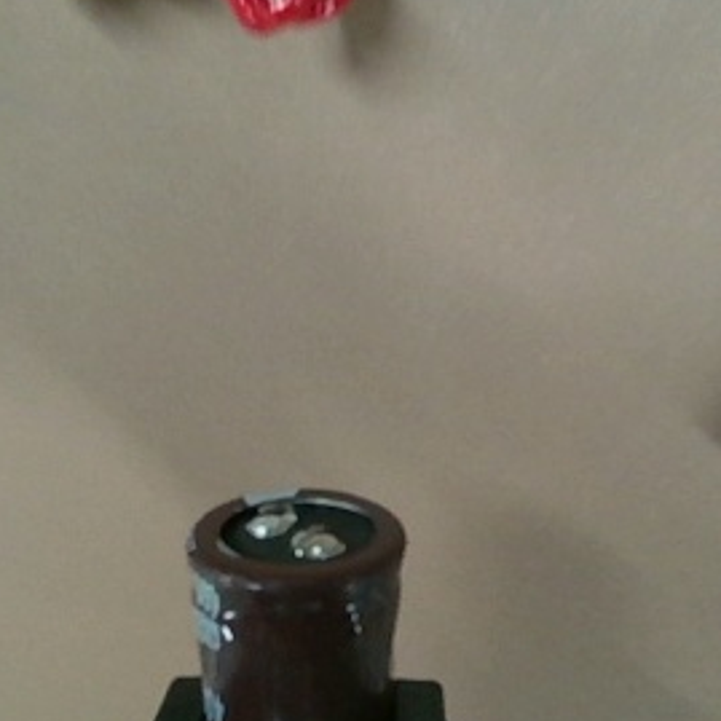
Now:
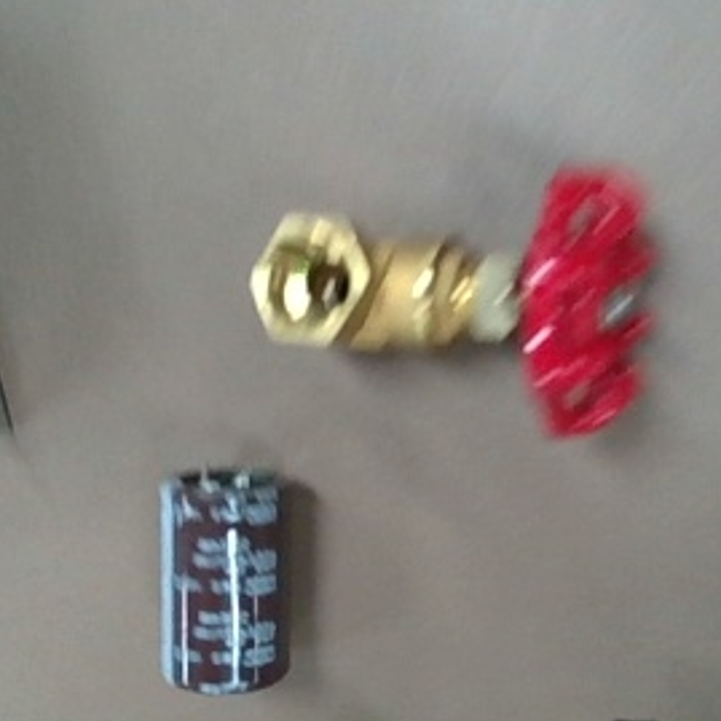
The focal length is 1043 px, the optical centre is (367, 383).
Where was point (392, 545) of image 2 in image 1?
[158, 211]
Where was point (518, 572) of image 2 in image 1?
[282, 221]
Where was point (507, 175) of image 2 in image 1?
out of view
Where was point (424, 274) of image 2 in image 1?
out of view
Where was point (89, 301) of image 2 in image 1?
out of view
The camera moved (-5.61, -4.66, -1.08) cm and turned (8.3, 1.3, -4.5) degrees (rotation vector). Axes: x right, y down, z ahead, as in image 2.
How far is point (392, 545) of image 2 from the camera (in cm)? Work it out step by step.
Match in image 1: (158, 211)
Lens distortion: small
With the camera's turn undone = (158, 211) rotated by (-8.3, -1.3, 4.5) degrees = (145, 346)
Shift in x = 145 − 392 = -247 px
Pixels from centre = 145 − 367 = -222 px
Depth = (focal length × move right − pixels from centre × move ahead) / shift = (1043 × (-5.61) − (-222) × (-1.08)) / (-247) = (-5851.23 − 239.76) / (-247) = -6090.99 / (-247) = 24.7 cm
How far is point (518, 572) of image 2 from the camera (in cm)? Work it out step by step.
Match in image 1: (282, 221)
Lens distortion: small
With the camera's turn undone = (282, 221) rotated by (-8.3, -1.3, 4.5) degrees = (266, 366)
Shift in x = 266 − 518 = -252 px
Pixels from centre = 266 − 367 = -101 px
Depth = (focal length × move right − pixels from centre × move ahead) / shift = (1043 × (-5.61) − (-101) × (-1.08)) / (-252) = (-5851.23 − 109.08) / (-252) = -5960.31 / (-252) = 23.7 cm
